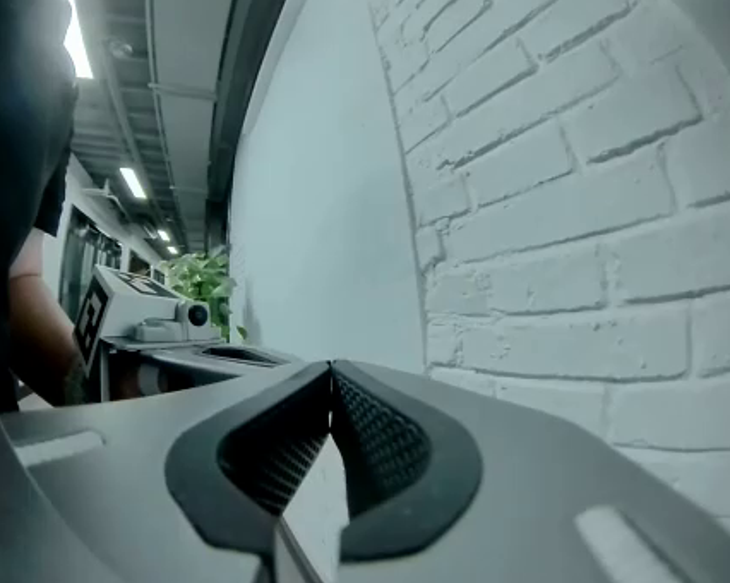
### From the camera, how far is the plant? Answer "N/A" if you can't see it.
44.0 inches

